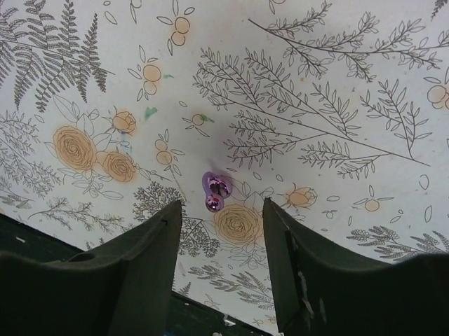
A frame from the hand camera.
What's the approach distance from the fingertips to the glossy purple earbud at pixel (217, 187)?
1.4 inches.
